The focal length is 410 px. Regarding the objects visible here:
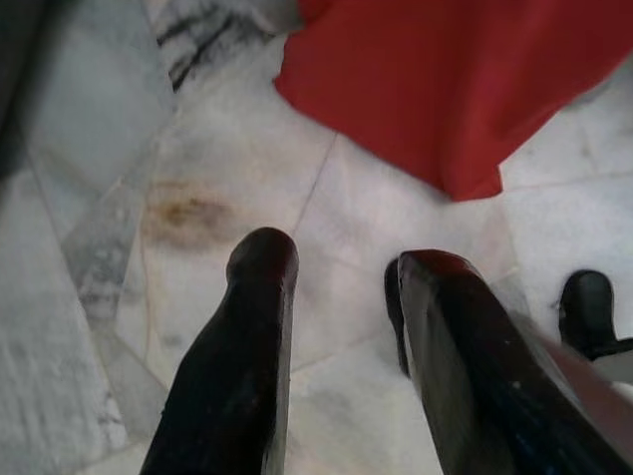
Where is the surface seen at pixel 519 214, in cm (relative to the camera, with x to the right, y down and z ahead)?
(30.7, -3.5, 60.7)

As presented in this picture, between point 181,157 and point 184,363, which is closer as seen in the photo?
point 184,363

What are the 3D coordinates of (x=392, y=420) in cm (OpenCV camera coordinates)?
(12.1, 29.2, 64.2)

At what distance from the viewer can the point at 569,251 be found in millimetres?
603

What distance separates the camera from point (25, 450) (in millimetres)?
717

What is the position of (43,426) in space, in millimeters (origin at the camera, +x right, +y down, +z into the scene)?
(-482, 333, 712)

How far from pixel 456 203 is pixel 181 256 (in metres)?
0.446

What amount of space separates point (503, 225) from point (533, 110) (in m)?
0.245

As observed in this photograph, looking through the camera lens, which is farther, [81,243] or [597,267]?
[81,243]

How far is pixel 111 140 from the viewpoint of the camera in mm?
673

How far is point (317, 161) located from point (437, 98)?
255 mm

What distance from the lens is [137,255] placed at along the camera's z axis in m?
0.677

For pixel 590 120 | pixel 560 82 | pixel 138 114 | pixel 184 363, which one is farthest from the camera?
pixel 138 114

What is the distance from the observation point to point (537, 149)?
0.600 metres

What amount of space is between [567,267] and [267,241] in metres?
0.643

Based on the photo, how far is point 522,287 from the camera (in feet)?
2.009

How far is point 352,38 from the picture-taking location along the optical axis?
0.402 m

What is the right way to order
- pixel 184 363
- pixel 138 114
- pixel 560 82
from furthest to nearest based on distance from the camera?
pixel 138 114 → pixel 560 82 → pixel 184 363

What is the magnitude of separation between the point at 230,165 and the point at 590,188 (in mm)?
551

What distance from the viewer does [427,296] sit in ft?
0.266

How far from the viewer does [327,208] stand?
637 mm

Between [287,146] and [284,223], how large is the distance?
0.397 ft
